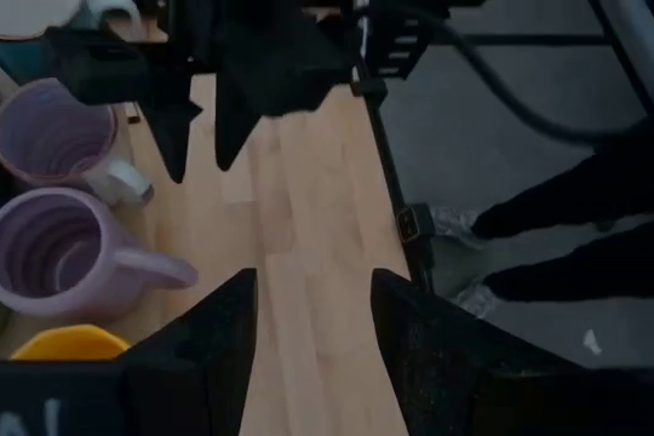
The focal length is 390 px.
Prompt: Would it be a mistake to describe the handle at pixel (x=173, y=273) as being to the left of the blue mug at pixel (x=6, y=23) in this photo?
Response: yes

Prompt: From the camera's view, is it untrue that the purple mug at pixel (x=68, y=268) is not to the right of the handle?
Response: no

Prompt: To bring the purple mug at pixel (x=68, y=268) within the gripper's grasp, should the gripper travel toward the camera image's right side?
Response: no

Prompt: Cropping away the upper part of the picture bit by bit, which of the blue mug at pixel (x=6, y=23) or the purple mug at pixel (x=68, y=268) is the last to remain?
Response: the purple mug

